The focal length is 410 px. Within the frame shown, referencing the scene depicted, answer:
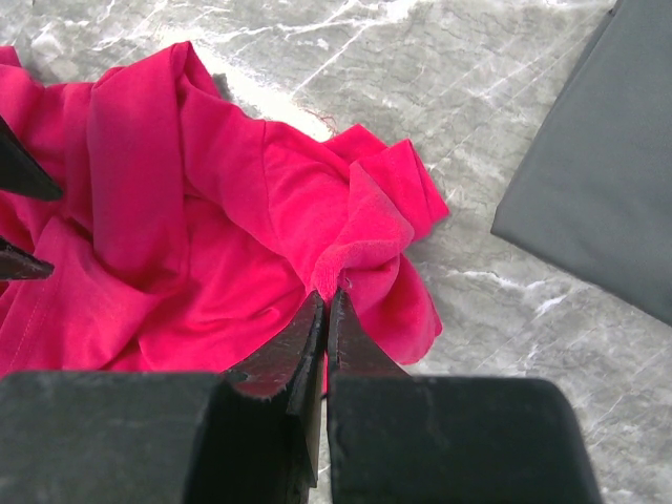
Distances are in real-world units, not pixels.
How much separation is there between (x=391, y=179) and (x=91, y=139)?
0.607 feet

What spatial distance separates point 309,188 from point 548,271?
16.4 cm

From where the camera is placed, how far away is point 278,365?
8.2 centimetres

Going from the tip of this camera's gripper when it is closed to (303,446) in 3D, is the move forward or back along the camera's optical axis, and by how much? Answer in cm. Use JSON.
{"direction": "back", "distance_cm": 8.7}

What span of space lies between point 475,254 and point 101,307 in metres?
0.248

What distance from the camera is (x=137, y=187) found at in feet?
0.843

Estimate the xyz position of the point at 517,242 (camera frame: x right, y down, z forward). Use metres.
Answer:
(0.110, -0.005, 0.263)

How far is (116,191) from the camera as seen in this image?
0.836 ft

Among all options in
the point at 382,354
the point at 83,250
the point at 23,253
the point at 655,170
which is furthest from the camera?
the point at 83,250

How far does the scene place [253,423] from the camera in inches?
1.82

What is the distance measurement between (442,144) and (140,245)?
20.7cm

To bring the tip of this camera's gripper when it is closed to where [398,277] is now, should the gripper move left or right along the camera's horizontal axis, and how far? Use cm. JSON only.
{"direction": "right", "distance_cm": 3.3}

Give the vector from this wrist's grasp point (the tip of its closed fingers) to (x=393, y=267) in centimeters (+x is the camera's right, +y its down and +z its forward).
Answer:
(2.7, -1.1, 3.4)

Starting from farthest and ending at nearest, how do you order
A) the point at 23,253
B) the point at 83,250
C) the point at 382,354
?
the point at 83,250, the point at 23,253, the point at 382,354

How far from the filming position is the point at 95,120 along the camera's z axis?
249 millimetres

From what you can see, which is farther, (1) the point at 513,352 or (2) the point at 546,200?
(1) the point at 513,352

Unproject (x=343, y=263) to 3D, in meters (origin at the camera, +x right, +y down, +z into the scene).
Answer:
(0.000, 0.005, 0.160)

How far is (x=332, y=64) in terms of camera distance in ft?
0.899

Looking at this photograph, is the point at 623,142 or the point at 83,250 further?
the point at 83,250

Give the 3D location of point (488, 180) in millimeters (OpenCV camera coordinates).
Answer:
(94, -45, 269)

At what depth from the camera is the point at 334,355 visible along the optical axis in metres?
0.089

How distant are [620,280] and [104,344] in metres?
0.334

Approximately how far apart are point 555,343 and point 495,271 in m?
0.063

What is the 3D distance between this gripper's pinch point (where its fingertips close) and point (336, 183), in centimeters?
12.0

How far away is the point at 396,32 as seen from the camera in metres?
0.268

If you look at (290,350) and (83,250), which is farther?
(83,250)

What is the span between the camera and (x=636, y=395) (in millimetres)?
268
